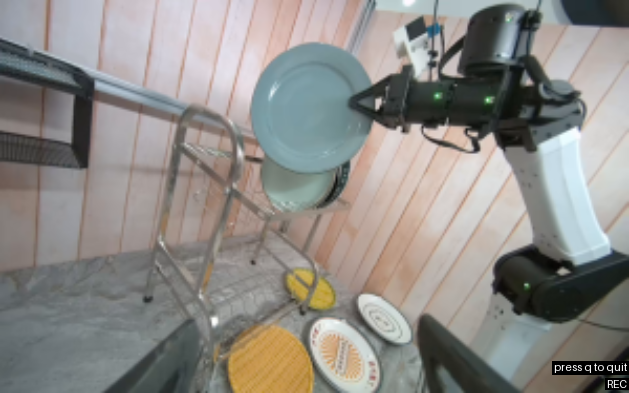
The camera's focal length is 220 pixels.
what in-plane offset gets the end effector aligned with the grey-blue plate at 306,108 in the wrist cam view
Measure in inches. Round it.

Right by 0 inches, up by 2 inches

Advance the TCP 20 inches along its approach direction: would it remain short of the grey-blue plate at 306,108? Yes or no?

No

